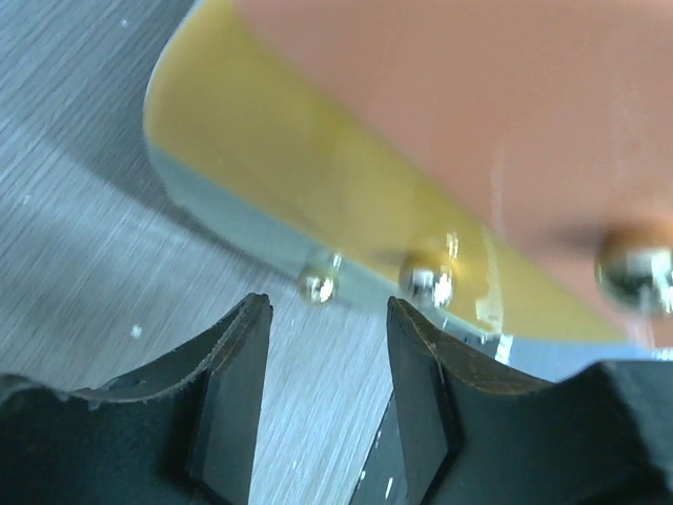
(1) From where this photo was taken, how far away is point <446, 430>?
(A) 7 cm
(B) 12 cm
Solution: A
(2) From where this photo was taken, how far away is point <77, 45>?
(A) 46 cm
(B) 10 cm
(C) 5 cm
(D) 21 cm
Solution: D
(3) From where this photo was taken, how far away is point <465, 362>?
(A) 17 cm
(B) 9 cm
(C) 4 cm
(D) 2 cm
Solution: B
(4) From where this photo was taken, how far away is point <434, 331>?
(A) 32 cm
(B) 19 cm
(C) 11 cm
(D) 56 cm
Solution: C
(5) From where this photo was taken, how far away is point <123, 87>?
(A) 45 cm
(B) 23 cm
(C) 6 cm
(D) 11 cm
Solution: B
